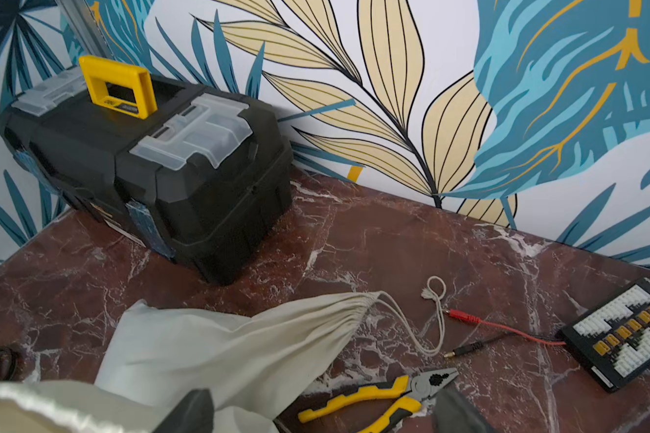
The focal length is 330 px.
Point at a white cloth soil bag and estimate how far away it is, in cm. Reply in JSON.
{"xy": [256, 358], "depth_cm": 30.1}
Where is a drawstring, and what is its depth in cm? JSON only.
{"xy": [428, 293], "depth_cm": 43.3}
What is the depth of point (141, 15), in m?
0.55
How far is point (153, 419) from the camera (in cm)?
11.5
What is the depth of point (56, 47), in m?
0.59
